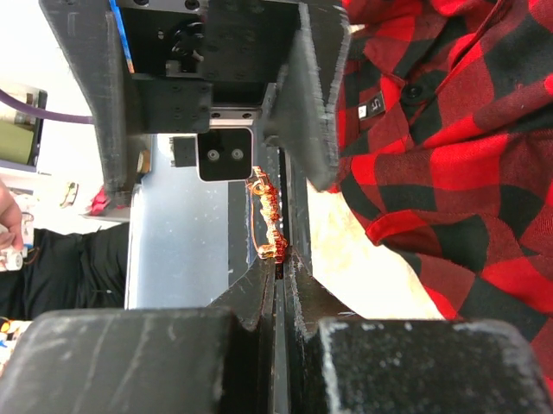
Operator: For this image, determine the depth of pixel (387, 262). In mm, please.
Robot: ~283 millimetres
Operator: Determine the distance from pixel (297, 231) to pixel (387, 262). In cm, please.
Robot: ~12.8 centimetres
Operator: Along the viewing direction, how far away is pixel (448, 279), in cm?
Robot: ~22.2 centimetres
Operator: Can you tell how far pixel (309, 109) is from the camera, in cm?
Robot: ~12.2 centimetres
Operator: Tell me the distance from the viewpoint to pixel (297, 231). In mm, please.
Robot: ~387 millimetres
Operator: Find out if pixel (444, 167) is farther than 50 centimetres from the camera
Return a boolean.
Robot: false
